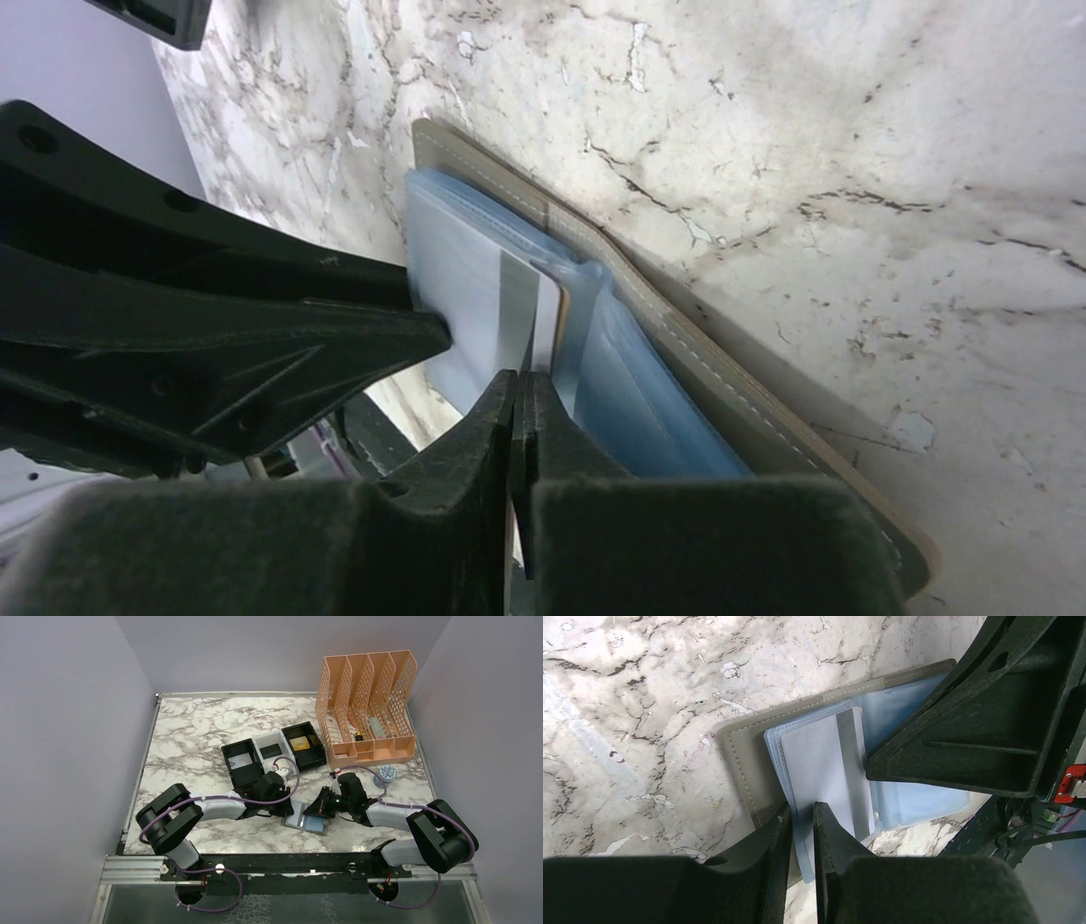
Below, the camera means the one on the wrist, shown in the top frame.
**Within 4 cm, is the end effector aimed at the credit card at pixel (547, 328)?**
yes

